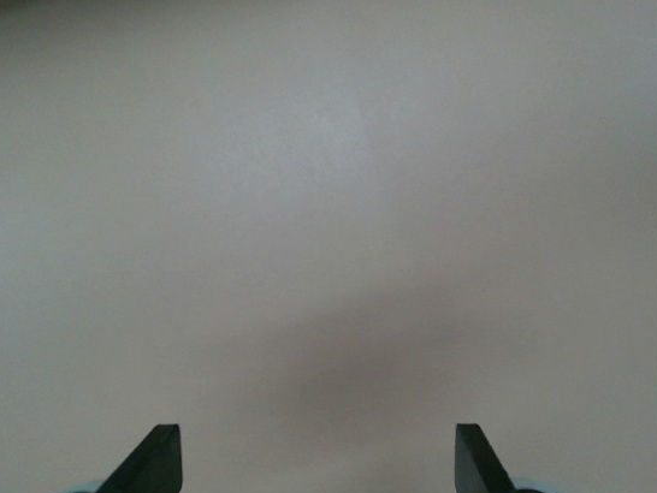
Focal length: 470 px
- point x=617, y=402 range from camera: 62 centimetres
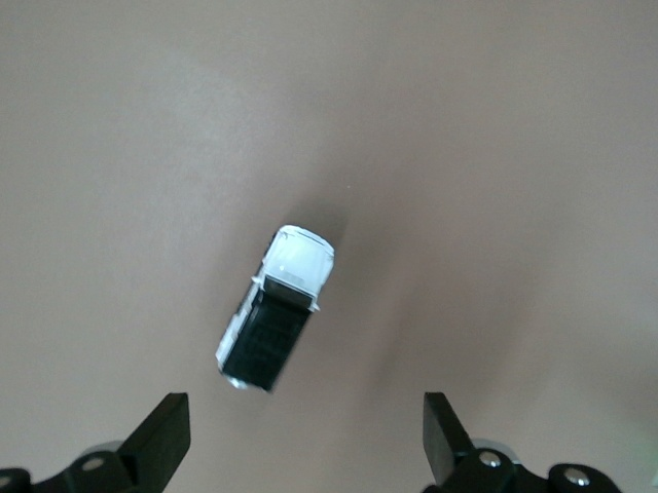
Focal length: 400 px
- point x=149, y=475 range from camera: 12 centimetres
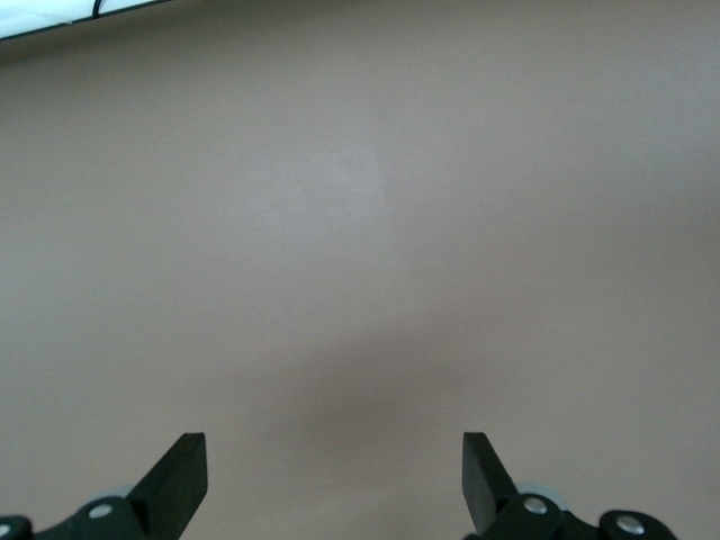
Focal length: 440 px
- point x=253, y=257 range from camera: 58 centimetres
